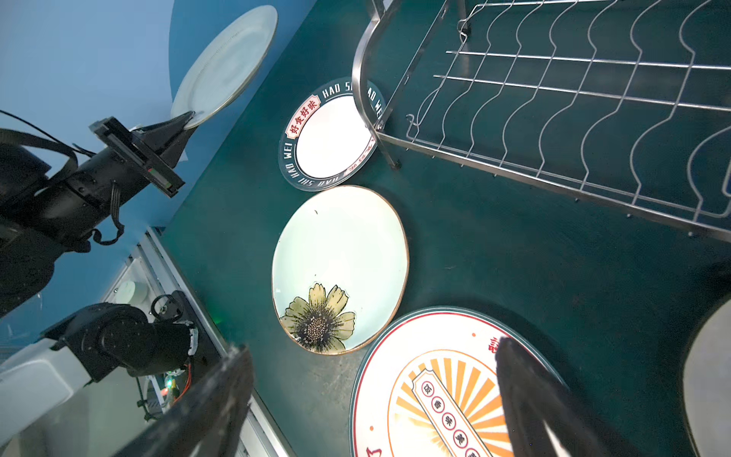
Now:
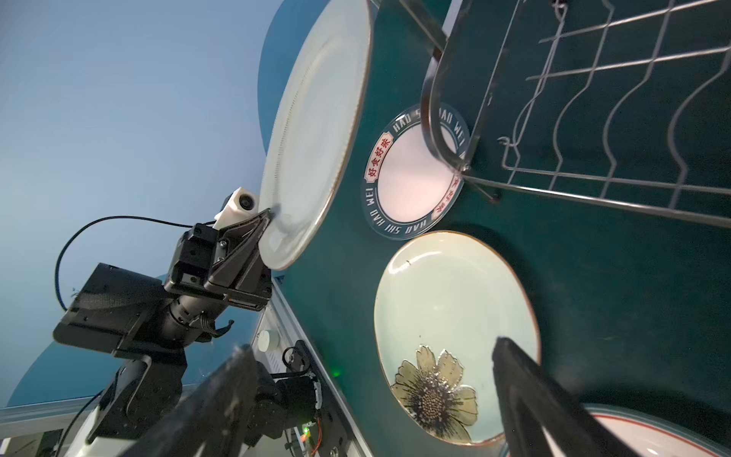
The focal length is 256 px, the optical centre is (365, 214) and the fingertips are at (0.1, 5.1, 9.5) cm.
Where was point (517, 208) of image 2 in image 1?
[411, 176]
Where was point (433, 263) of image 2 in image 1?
[337, 212]
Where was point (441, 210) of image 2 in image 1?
[352, 169]
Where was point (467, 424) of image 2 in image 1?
[344, 338]
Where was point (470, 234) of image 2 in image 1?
[373, 189]
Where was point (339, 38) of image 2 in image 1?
out of view
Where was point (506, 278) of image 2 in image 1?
[395, 227]
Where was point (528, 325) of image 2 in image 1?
[404, 262]
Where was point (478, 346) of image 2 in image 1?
[363, 280]
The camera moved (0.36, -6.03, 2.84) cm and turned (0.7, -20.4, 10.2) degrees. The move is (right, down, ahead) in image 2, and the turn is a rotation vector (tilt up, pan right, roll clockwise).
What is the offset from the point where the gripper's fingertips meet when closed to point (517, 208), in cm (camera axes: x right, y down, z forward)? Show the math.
In image 1: (411, 176)
Lens distortion: small
Without the rotation = (411, 176) rotated by (-0.7, 20.4, -10.2) degrees = (507, 157)
Shift in y = 157 - 208 = -51 px
Pixels from centre = 157 - 214 = -57 px
Depth = (focal length · move down - pixels from centre · move ahead) / shift = (256 · (-6.03) - (-57) · 2.84) / (-51) = (-1543.68 - (-161.88)) / (-51) = -1381.8 / (-51) = 27.1 cm
Right of the camera = (x - centre x) · depth / focal length = (517 - 365) · 27.1 / 256 = 16.1 cm
Down from the camera = (y - centre y) · depth / focal length = (208 - 214) · 27.1 / 256 = -0.6 cm
Offset = (right, down, depth) - fingertips = (16.1, -0.6, 27.1) - (0.1, 5.1, 9.5) = (16.0, -5.7, 17.6) cm
Between the fingers? no
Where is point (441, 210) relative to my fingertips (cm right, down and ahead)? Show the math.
In image 1: (352, 169)
Lens distortion: small, but non-square pixels can throw off triangulation
Estimated depth ≈ 32.4 cm
Right of the camera = (x - centre x) · depth / focal length = (441 - 365) · 32.4 / 256 = 9.6 cm
Down from the camera = (y - centre y) · depth / focal length = (210 - 214) · 32.4 / 256 = -0.5 cm
Offset = (right, down, depth) - fingertips = (9.6, -0.5, 32.4) - (0.1, 5.1, 9.5) = (9.5, -5.6, 22.9) cm
Between the fingers? no
